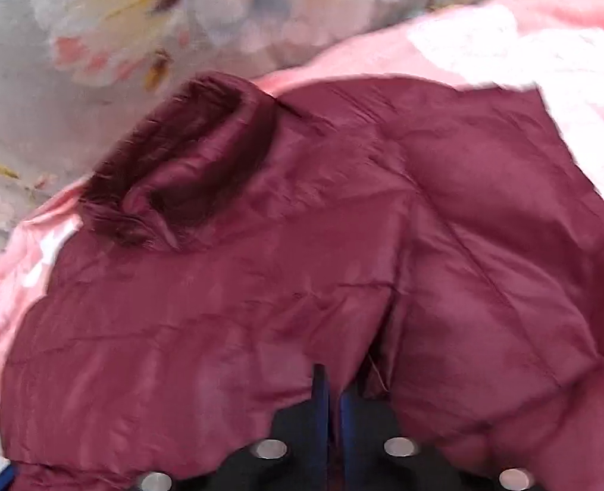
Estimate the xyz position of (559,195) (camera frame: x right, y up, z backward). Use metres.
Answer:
(0.093, 0.021, -0.111)

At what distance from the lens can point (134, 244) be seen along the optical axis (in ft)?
0.863

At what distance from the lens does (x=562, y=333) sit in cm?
9.4

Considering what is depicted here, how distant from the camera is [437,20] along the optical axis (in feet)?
0.990

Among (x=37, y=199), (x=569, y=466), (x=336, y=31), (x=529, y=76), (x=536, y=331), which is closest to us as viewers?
(x=569, y=466)

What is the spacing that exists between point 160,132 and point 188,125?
27 mm

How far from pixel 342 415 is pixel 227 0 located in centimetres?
34.5

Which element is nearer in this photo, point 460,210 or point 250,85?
point 460,210

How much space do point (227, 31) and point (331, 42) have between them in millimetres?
110

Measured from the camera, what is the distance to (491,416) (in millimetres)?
90

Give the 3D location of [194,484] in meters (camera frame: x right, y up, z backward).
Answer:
(-0.025, -0.051, -0.066)

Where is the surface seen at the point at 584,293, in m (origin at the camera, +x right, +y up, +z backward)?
(0.094, -0.014, -0.096)

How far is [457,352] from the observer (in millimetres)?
103

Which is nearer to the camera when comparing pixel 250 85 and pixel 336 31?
pixel 250 85

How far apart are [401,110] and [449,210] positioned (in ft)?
0.317

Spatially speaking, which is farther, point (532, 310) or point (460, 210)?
point (460, 210)

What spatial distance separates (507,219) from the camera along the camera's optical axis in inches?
4.58

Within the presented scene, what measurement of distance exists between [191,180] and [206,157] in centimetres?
1.7

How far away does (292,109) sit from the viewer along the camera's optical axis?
241mm

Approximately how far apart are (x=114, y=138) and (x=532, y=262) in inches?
17.51

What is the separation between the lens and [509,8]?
0.260 metres

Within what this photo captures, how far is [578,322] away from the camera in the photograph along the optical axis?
0.307 feet

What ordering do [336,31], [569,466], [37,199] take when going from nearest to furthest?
1. [569,466]
2. [336,31]
3. [37,199]
